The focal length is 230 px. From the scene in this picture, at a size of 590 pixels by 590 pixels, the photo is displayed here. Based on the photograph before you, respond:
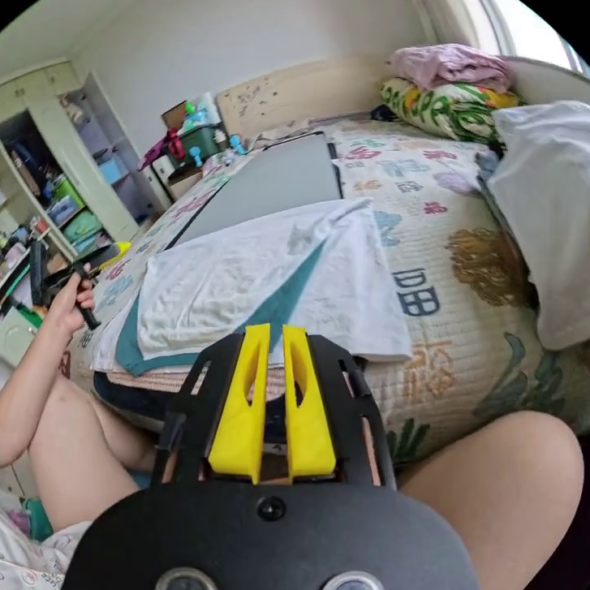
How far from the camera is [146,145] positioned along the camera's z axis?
3301 millimetres

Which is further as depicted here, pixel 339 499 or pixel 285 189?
pixel 285 189

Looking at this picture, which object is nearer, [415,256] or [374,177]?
[415,256]

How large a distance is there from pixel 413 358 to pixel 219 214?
1.066 metres

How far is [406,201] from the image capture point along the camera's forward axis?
770 mm

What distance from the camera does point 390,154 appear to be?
123.9 cm

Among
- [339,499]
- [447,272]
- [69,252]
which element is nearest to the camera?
[339,499]

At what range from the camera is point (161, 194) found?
3572mm

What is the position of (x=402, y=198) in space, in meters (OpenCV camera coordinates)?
(0.406, -0.369, 0.788)

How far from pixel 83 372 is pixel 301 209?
108.9cm

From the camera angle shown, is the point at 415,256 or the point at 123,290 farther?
the point at 123,290

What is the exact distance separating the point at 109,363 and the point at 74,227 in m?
4.292

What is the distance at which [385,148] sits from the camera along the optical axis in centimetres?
138.1

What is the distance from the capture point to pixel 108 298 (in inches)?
37.96

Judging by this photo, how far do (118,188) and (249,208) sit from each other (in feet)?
15.507

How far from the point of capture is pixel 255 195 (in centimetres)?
112.9

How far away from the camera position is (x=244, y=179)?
149.5 cm

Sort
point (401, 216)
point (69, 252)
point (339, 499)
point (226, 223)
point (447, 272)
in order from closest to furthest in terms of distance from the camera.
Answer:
point (339, 499) → point (447, 272) → point (401, 216) → point (226, 223) → point (69, 252)

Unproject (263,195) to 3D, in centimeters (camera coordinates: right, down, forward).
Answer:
(-14.6, -49.9, 108.9)

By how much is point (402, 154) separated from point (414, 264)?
1.102m

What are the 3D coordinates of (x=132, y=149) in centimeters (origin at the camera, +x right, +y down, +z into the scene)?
(-298.6, -299.2, 329.5)

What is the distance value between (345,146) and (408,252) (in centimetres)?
147.1

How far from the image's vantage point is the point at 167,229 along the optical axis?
4.529 ft
